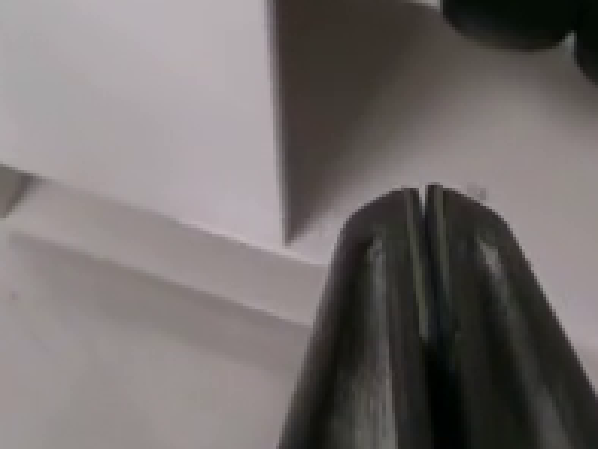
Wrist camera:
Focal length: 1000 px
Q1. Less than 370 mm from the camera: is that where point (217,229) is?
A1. No

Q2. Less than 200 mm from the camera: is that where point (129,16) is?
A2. No

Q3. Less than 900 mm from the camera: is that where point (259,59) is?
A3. Yes

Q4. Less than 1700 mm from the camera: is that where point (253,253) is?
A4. Yes

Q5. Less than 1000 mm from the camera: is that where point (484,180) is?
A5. Yes

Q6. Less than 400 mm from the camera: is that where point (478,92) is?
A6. No

